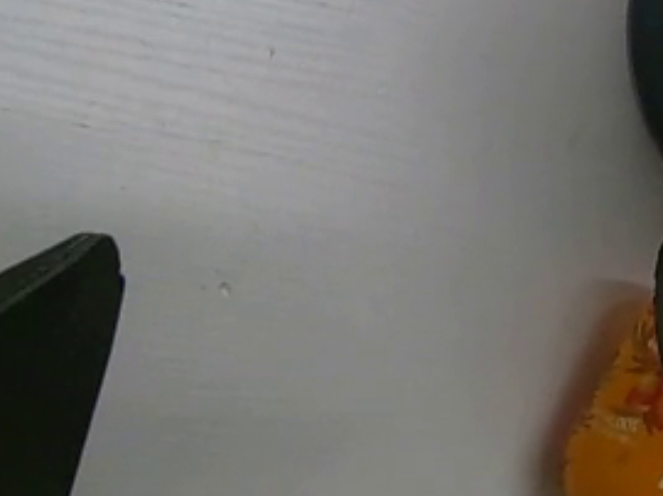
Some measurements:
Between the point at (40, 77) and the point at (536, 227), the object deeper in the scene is the point at (536, 227).
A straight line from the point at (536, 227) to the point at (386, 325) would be 6.9 cm long.
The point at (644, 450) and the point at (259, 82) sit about 17.7 cm from each other.
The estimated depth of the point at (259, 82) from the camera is 31.5 cm.
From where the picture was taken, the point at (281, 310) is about 32.7 cm away.
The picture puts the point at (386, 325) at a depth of 34.0 cm.
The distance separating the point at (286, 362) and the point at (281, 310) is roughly 1.8 cm.
